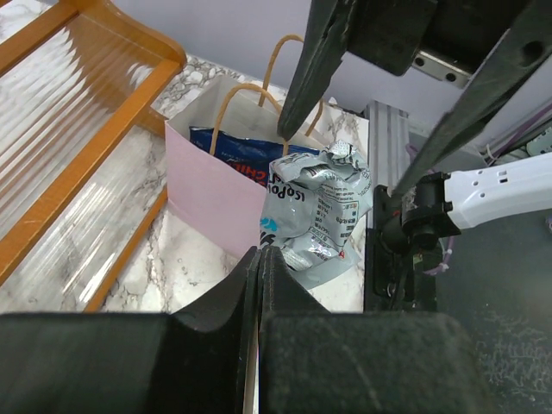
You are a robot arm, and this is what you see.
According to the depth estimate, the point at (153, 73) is 36.6 centimetres from the camera.
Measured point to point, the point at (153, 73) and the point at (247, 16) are 28.8 centimetres apart.
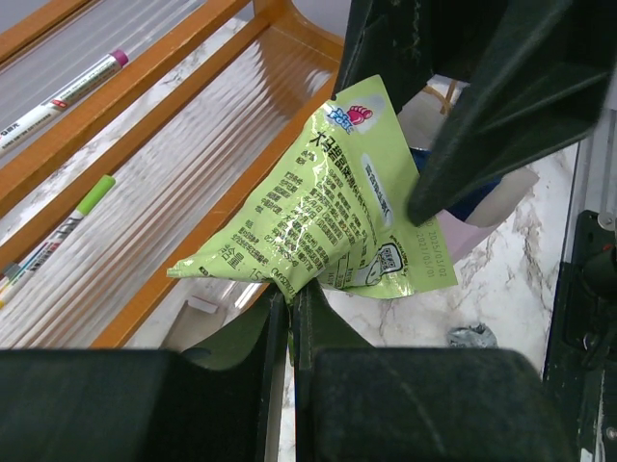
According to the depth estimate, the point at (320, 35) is 41.7 centimetres from the camera.
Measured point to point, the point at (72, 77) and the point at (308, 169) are 19.6 centimetres apart.
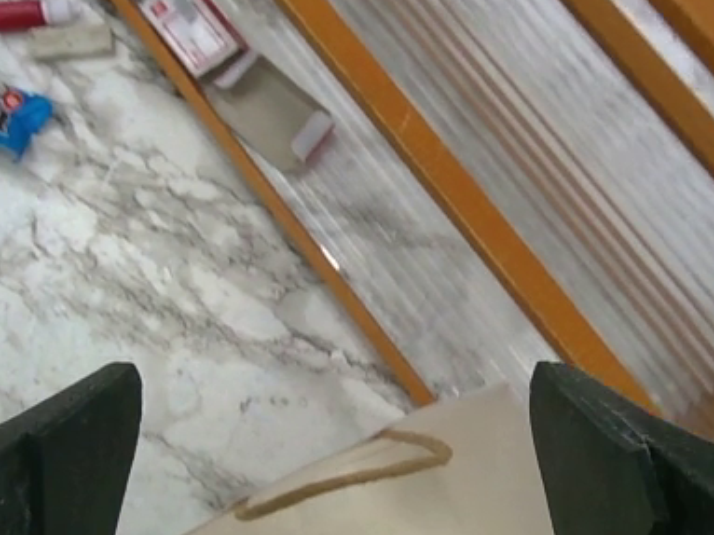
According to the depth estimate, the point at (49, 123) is 49.3 centimetres from the camera.
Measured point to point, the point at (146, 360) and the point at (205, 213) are 10.3 centimetres apart.
